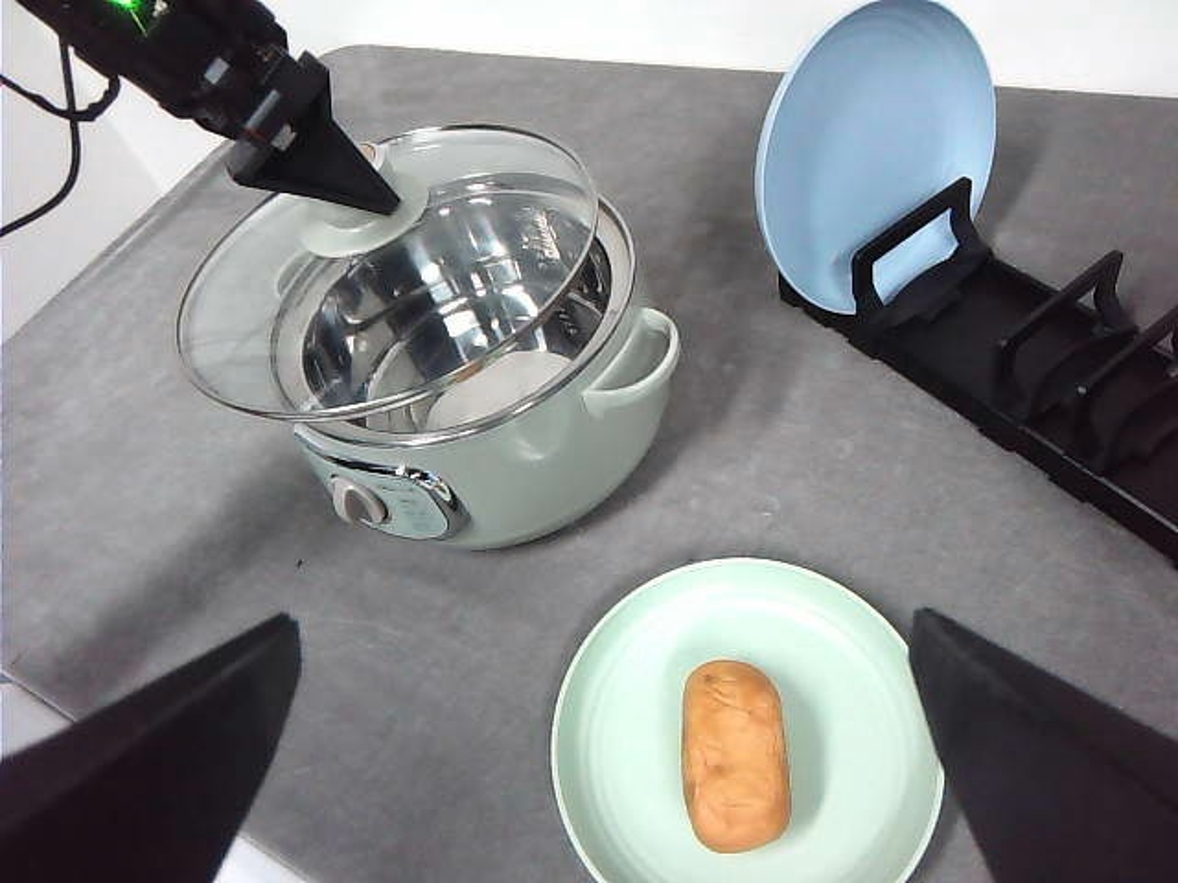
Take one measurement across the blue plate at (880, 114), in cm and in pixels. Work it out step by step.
Real size ≈ 19.3 cm
Edges: (762, 234), (982, 54)
Apparent size = sqrt((982 - 762)^2 + (234 - 54)^2) = 284 px
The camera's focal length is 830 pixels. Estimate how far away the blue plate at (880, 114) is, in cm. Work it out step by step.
Depth = focal length * real size / apparent size = 830 * 19.3 / 284 = 56.4 cm
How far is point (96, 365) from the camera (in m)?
0.779
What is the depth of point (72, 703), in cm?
56.2
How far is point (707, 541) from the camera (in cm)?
53.2
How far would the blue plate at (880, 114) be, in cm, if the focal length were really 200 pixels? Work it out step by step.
Depth = focal length * real size / apparent size = 200 * 19.3 / 284 = 13.6 cm
